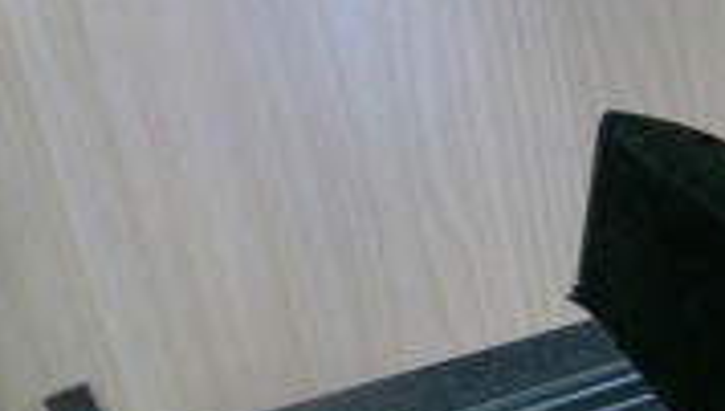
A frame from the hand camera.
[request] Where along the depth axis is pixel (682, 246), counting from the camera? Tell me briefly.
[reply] About 90 millimeters.
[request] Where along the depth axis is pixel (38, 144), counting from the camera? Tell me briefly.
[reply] About 335 millimeters.
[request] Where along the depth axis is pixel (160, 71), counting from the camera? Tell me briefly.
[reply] About 338 millimeters.
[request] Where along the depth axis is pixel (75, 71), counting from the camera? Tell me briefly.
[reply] About 329 millimeters.
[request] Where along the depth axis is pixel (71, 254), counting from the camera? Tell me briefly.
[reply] About 356 millimeters.
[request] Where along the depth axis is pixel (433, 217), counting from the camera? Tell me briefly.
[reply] About 394 millimeters.
